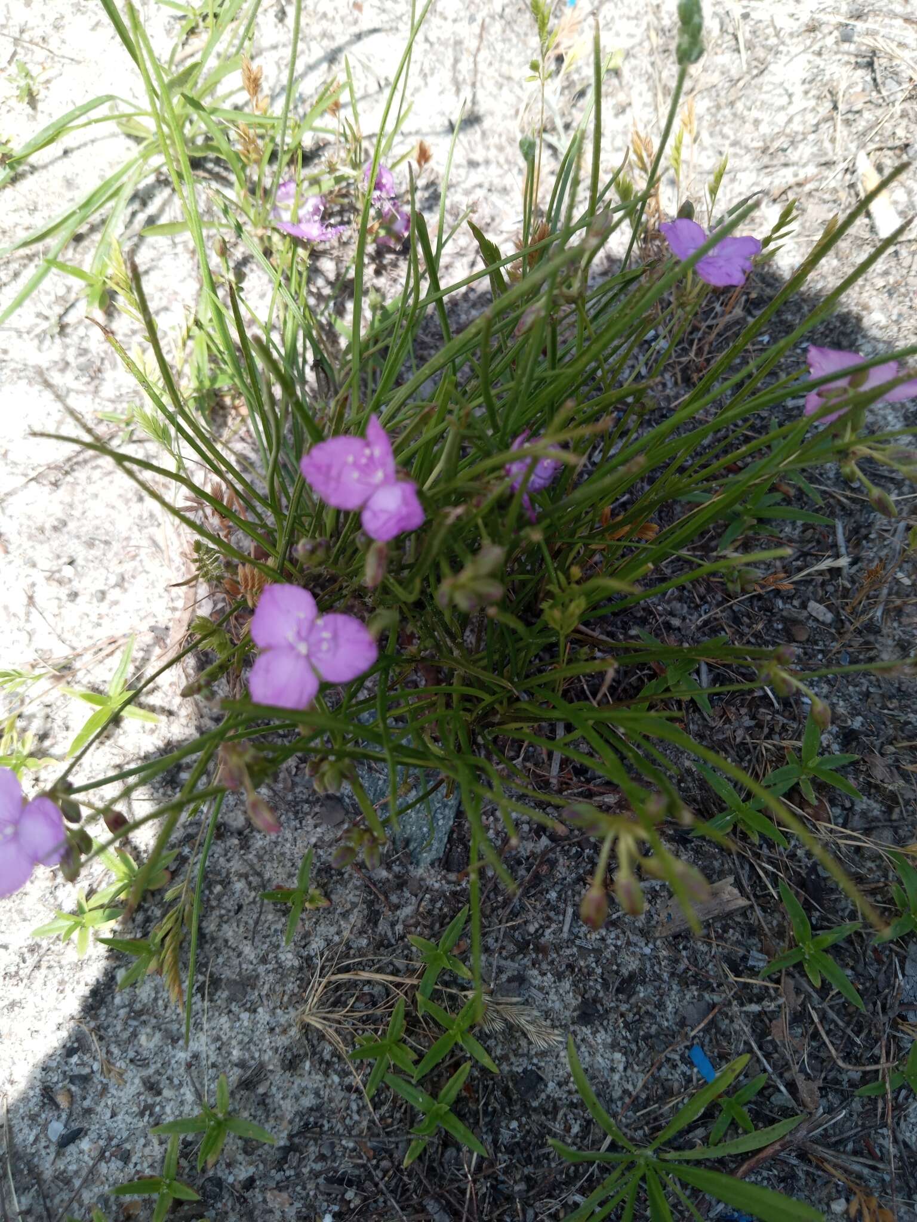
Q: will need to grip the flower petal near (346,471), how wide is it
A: around 0.6 in
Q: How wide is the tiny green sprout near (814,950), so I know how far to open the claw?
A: around 1.3 in
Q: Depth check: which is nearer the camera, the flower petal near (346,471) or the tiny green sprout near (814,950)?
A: the flower petal
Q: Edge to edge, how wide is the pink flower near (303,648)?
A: around 1.0 in
